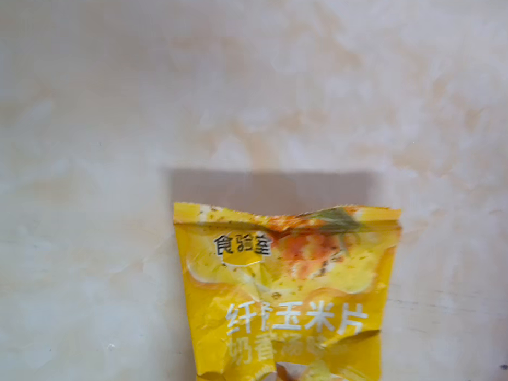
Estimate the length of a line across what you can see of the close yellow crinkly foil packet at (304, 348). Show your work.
True size ~ 10.2 cm
Edges: (193, 350), (380, 347)
Size in pixels = sqrt((380 - 193)**2 + (350 - 347)**2) = 187 px
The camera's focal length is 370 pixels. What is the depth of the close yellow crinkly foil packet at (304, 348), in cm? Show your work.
Distance from the camera = focal length * true size / size in pixels = 370 * 10.2 / 187 = 20.2 cm
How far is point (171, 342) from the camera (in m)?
0.20
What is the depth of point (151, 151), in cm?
20.2
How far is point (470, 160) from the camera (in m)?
0.29
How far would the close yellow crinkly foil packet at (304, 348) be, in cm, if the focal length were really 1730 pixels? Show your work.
Distance from the camera = focal length * true size / size in pixels = 1730 * 10.2 / 187 = 94.4 cm
